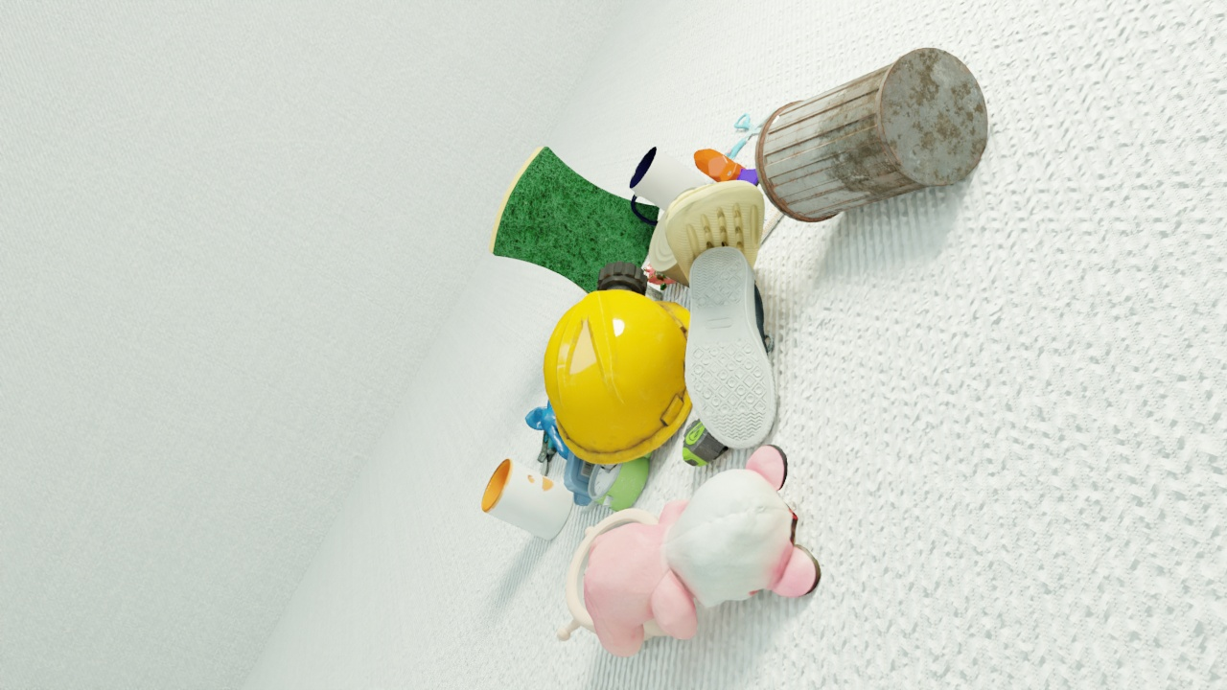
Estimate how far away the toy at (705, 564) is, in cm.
77.2
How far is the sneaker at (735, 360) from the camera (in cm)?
93.8
